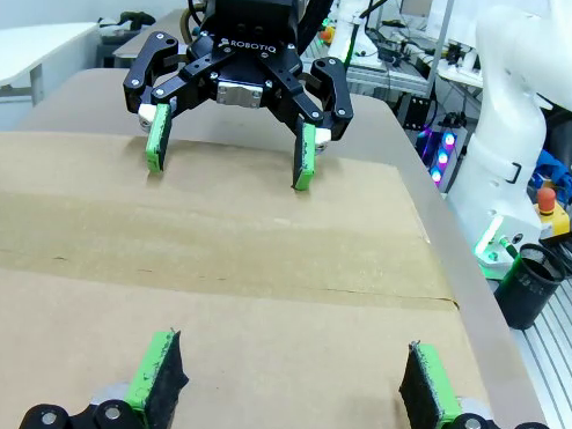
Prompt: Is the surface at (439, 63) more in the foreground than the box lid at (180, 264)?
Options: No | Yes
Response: No

